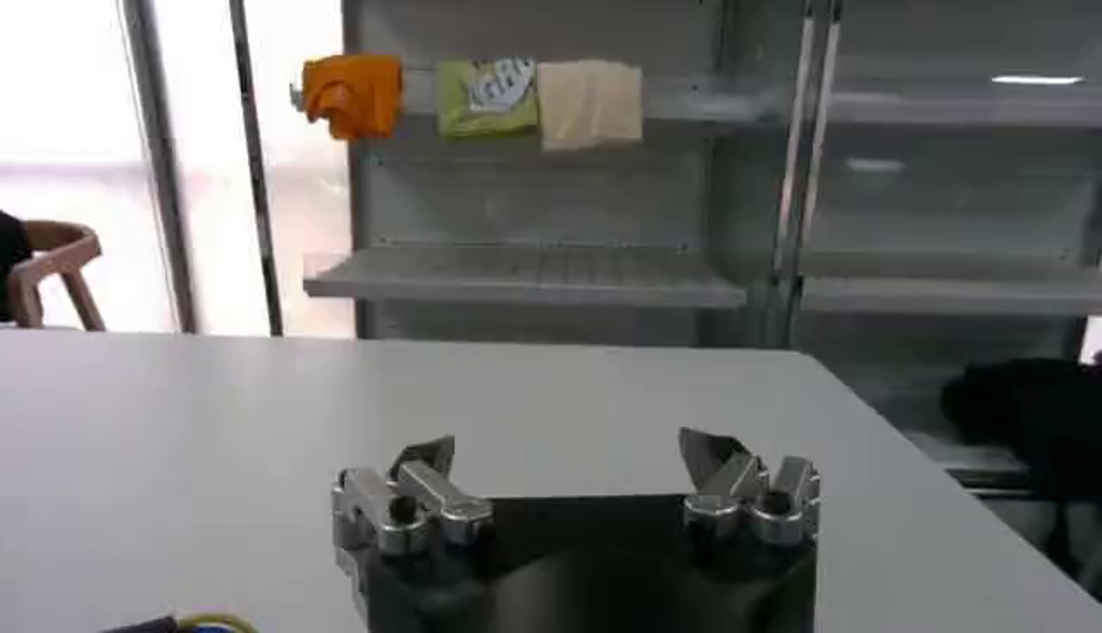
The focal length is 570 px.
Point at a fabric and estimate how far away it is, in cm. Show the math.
Pixel: (591, 92)
Opposite edges: (539, 108), (642, 100)
Apparent span = √((642 - 539)² + (108 - 100)²) = 103 px
Actual span ≈ 19.1 cm
Distance from the camera = focal length × actual span / apparent span = 570 × 19.1 / 103 = 105.7 cm
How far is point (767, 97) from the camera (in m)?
1.081
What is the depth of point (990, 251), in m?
1.472
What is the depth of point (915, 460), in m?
0.413
